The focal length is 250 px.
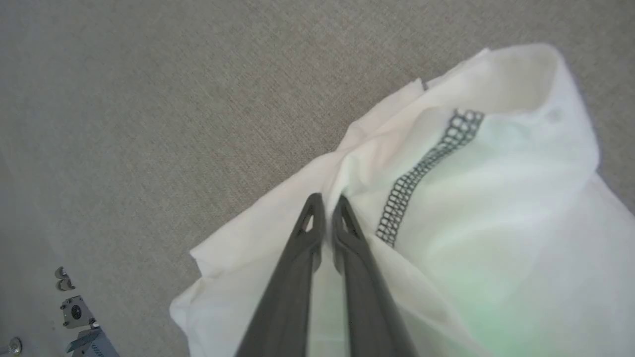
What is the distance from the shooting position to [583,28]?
0.12 m

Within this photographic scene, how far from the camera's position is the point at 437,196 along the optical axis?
0.11 meters

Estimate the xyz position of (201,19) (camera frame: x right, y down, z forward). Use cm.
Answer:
(-6.9, -9.5, 14.3)

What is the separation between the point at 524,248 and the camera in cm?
10.7

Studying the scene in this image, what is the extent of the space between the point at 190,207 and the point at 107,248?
0.06 metres

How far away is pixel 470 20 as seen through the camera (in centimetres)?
12.2

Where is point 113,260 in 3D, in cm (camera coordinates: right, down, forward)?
(-12.0, 4.8, 14.0)

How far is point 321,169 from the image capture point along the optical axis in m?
0.12

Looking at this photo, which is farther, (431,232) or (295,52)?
(295,52)

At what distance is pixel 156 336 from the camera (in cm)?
13.2

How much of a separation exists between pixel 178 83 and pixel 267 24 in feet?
0.20

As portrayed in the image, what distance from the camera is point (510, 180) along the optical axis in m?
0.10

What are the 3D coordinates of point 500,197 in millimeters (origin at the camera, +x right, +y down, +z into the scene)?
(81, 9, 106)

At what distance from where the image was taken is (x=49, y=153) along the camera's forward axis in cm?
15.4

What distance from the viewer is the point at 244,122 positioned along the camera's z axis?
0.13 m

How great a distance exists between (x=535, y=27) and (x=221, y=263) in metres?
0.20

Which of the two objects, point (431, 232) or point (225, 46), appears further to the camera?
point (225, 46)

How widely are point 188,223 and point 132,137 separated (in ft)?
0.21

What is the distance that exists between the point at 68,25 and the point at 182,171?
6.11 inches

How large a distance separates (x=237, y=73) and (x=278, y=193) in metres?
0.07
